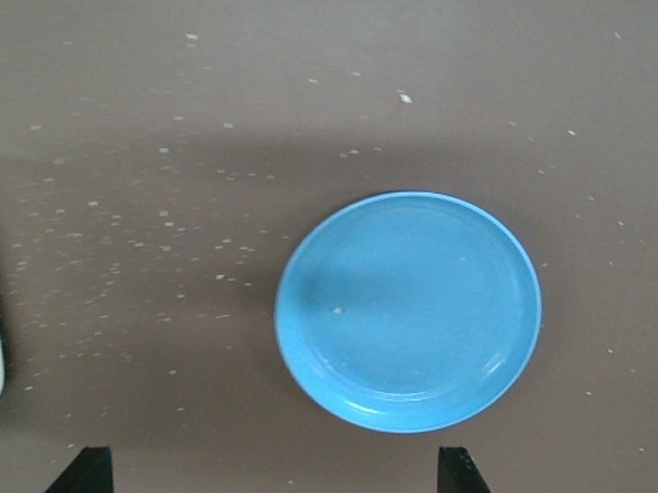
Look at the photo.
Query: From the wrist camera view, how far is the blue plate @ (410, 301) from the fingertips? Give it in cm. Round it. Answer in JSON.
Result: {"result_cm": 28}
